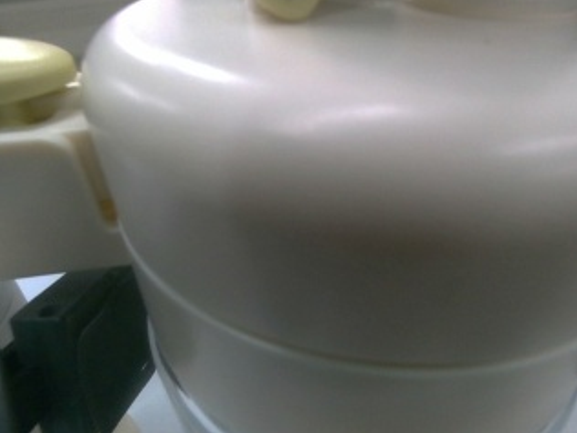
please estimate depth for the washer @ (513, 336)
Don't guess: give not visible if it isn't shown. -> not visible
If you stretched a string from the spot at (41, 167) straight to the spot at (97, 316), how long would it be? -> Around 2.2 cm.
